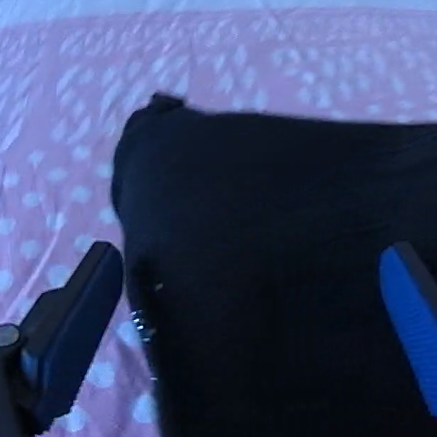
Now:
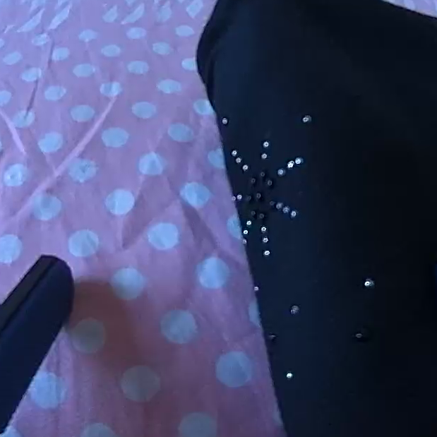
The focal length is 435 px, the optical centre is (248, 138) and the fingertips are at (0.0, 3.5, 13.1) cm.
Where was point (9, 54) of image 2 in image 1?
out of view
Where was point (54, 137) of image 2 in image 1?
[5, 274]
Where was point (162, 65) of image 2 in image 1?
[102, 190]
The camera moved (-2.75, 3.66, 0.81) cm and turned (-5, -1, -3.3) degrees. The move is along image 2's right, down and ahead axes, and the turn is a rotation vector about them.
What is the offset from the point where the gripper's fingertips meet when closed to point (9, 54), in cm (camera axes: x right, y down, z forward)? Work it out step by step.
Match in image 1: out of view, so can't triangulate
Depth ≈ 17.9 cm
Right of the camera ≈ -11.2 cm
Down from the camera ≈ -4.0 cm
Offset = (right, down, depth) − fingertips = (-11.2, -4.0, 17.9) − (0.0, 3.5, 13.1) = (-11.2, -7.5, 4.8) cm
Between the fingers? no
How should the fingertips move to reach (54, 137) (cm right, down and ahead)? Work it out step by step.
Match in image 1: (5, 274)
Lens distortion: too large to triangulate
Depth ≈ 14.7 cm
Right of the camera ≈ -7.1 cm
Down from the camera ≈ 0.0 cm
Offset = (right, down, depth) − fingertips = (-7.1, 0.0, 14.7) − (0.0, 3.5, 13.1) = (-7.1, -3.5, 1.6) cm
Between the fingers? no
